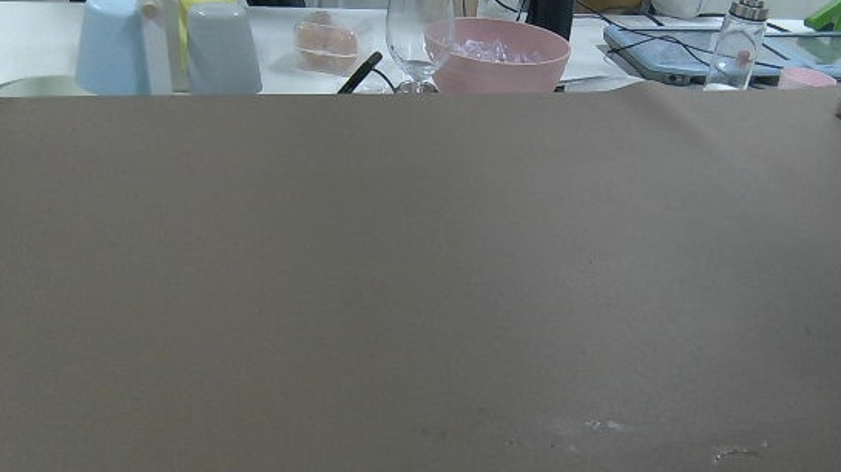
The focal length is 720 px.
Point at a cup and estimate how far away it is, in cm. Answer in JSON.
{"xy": [110, 47], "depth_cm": 67.9}
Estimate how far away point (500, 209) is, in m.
0.556
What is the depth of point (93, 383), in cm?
36.2
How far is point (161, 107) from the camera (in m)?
0.640
